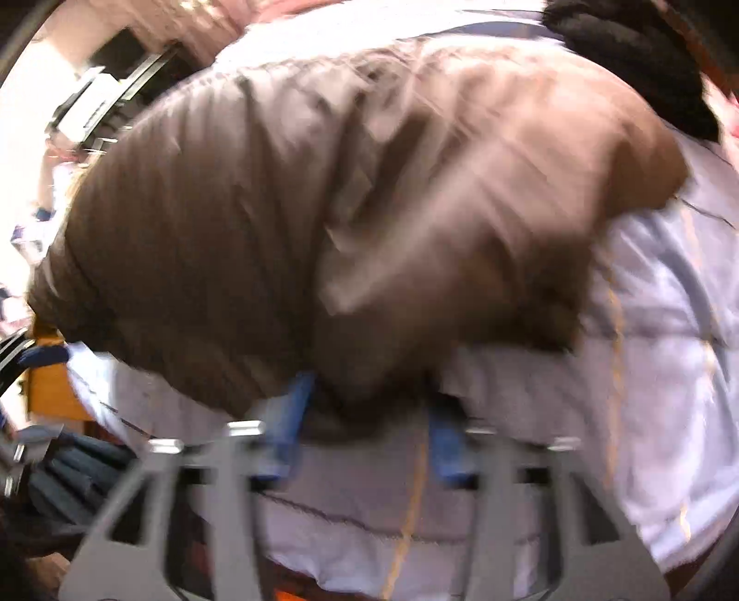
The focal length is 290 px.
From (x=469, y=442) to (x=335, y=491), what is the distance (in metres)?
0.138

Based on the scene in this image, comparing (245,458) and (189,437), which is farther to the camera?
(189,437)

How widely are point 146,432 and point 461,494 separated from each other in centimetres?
31.8

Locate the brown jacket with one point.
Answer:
(351,222)

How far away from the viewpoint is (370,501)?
15.6 centimetres

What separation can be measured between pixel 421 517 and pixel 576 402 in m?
0.126

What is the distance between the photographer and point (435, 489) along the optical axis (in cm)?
14.9

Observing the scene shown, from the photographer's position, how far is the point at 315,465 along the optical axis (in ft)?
0.567

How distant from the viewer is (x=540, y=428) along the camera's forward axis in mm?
143

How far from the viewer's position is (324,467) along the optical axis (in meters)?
0.171

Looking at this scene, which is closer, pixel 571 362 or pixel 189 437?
pixel 571 362

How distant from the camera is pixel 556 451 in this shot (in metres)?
0.060

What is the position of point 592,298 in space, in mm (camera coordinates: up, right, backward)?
(2, 161, -156)

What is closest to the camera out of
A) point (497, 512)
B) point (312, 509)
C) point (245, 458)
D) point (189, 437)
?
point (497, 512)

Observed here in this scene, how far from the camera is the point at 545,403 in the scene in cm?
14.8

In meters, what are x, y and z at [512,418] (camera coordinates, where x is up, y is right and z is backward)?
(-0.074, 0.092, -0.151)

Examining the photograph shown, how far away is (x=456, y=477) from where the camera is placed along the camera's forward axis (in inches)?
2.48

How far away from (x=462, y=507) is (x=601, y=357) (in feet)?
0.449
